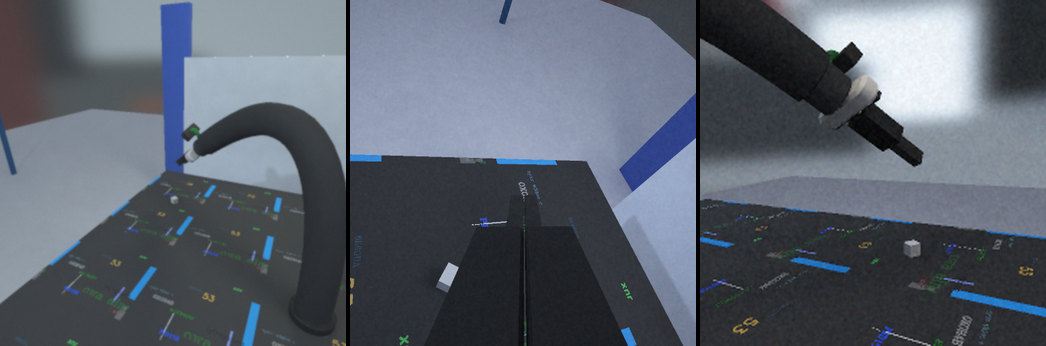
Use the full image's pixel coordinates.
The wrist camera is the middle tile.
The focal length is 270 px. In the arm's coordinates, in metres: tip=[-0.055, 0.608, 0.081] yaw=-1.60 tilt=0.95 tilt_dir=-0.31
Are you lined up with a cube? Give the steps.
Cube: pixel (447, 277)
Going straight down, the gripper lands at: (468, 289)
Gap right in the image ≈ -0.025 m
Gap up in the image ≈ 0.001 m
Image right, in the arm's axes = (cos(yaw), sin(yaw)) = (cos(-1.60), sin(-1.60)) = (-0.029, -1.000)
Image up, in the arm's axes = (-sin(yaw), cos(yaw)) = (1.000, -0.029)
Move = gap right × image right + gap up × image up = -0.025 × (-0.029, -1.000) + 0.001 × (1.000, -0.029) = (0.002, 0.025) m
New position = tip + move = (-0.055, 0.608) + (0.002, 0.025) = (-0.053, 0.633) m
Distance to move = √(0.002² + 0.025²) = 0.025 m
Lined up (within 0.02 m)? 0.025 ≥ 0.02, so no
